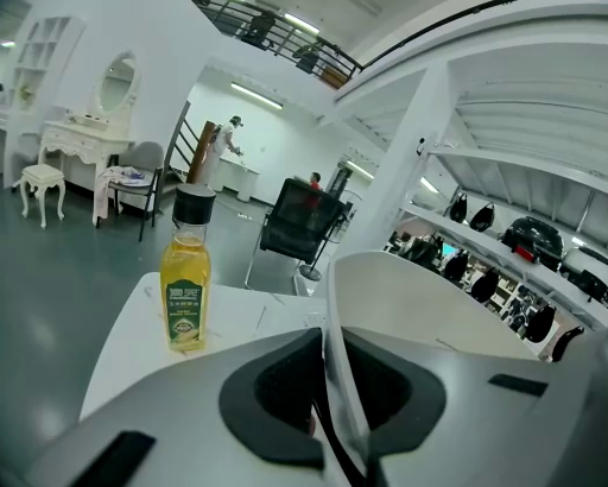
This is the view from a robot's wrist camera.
Operator: How far does the surface at (241, 253) lie from the point of view of this shot? I need it in metres.
Robot: 2.07
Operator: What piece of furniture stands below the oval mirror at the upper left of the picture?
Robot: A white dressing table
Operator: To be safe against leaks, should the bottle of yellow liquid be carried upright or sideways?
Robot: Upright
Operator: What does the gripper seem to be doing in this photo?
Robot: It seems to be gripping a curved white object by its thin edge.
